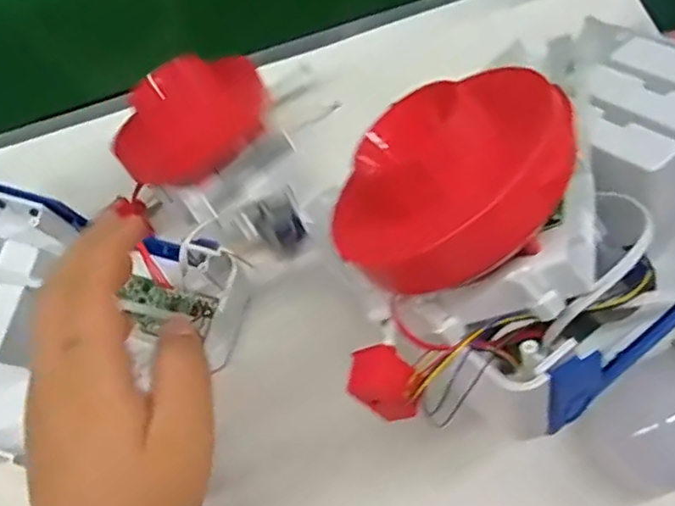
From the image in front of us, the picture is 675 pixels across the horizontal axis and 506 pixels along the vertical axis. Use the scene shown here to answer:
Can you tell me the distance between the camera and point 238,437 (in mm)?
349

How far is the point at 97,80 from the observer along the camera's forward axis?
995 mm

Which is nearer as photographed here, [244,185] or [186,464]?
[186,464]

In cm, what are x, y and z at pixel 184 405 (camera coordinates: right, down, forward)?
(-5.5, 5.5, 23.3)

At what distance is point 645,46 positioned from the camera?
28.7cm

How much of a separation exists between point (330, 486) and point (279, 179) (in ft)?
0.558

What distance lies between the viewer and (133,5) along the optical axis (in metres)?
0.962

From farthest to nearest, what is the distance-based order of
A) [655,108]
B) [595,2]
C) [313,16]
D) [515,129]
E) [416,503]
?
[313,16], [595,2], [416,503], [655,108], [515,129]

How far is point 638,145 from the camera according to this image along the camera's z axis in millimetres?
250

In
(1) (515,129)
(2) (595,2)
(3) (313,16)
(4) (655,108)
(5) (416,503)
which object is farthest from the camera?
(3) (313,16)

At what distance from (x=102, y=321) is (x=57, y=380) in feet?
0.082

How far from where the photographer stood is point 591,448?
0.327 meters

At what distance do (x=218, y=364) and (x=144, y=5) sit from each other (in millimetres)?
767

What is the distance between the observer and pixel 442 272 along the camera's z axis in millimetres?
218

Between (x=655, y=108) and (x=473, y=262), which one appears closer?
(x=473, y=262)

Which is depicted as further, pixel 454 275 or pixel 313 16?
pixel 313 16

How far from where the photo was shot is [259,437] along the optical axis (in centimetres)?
35.2

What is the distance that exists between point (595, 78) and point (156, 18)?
830mm

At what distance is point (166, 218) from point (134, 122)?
0.223 ft

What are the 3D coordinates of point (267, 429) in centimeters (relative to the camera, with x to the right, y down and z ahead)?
(-3.9, 9.7, 35.5)

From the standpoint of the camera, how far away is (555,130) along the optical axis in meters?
0.206

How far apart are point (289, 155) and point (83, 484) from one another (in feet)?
0.677

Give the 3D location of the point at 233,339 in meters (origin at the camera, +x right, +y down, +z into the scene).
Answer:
(-0.058, 0.048, 0.362)
